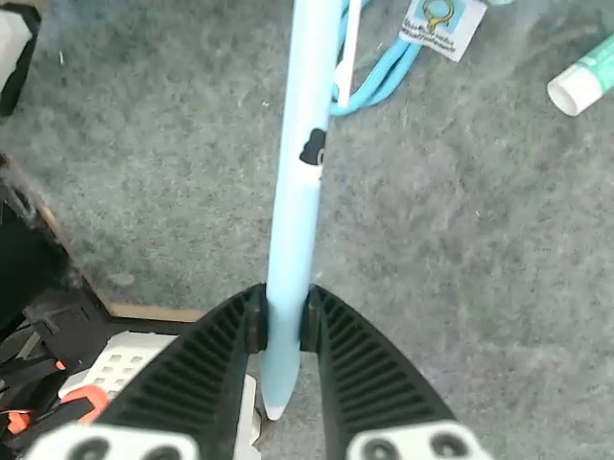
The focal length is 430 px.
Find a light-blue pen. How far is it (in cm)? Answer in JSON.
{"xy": [317, 19], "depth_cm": 10.1}
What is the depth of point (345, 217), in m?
0.22
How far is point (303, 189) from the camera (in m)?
0.11
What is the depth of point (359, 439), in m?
0.08
